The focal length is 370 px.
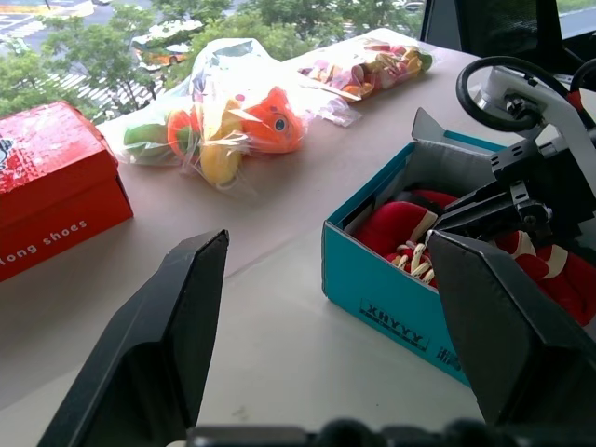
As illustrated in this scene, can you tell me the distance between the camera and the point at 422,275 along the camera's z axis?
10.14 inches

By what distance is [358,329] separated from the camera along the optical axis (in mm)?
275

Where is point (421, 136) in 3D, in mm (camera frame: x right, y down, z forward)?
(114, -81, 339)

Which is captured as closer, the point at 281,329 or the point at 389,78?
the point at 281,329

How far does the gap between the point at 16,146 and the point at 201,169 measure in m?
0.18

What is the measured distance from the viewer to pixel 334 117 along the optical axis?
507mm

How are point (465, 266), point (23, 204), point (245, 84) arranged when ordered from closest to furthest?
point (465, 266)
point (23, 204)
point (245, 84)

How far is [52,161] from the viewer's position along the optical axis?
0.33 metres

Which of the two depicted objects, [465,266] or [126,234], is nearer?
[465,266]

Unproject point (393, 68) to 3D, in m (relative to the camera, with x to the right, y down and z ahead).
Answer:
(0.149, -0.242, 0.568)

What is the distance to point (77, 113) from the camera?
1.336 feet

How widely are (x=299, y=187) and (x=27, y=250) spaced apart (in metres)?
0.27

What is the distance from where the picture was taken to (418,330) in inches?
9.36

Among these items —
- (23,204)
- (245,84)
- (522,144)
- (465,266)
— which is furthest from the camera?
(245,84)

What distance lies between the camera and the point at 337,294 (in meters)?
0.28

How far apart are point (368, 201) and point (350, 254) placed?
70 millimetres

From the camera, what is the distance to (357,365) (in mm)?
253

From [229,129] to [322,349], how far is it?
242 mm

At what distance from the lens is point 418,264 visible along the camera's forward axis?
264 mm

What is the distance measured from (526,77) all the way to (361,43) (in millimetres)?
488

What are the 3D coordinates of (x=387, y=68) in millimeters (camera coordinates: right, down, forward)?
(139, -240, 564)

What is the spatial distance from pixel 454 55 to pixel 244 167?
489mm

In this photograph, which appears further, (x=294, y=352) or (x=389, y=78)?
(x=389, y=78)
